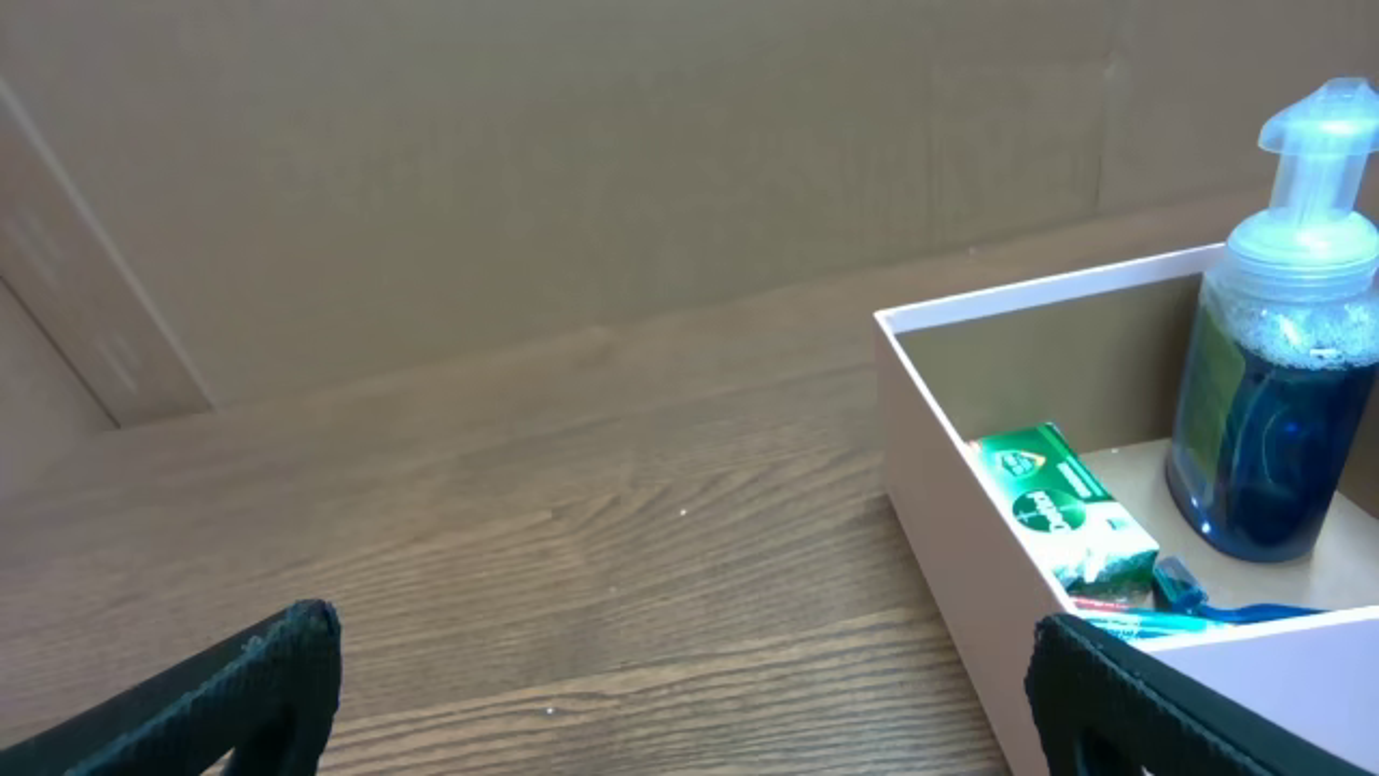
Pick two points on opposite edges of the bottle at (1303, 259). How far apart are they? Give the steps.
True span: about 17.7 cm
Edge pixels: (1242, 556), (1341, 81)
Span in the image = sqrt((1341 - 1242)^2 + (556 - 81)^2) = 485 px
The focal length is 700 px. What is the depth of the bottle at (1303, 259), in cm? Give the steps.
Distance from the camera = focal length * true span / span in the image = 700 * 17.7 / 485 = 25.5 cm
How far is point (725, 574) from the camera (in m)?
0.33
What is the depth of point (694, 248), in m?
0.59
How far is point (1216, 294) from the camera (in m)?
0.27
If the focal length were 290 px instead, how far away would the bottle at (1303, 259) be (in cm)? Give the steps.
Distance from the camera = focal length * true span / span in the image = 290 * 17.7 / 485 = 10.6 cm
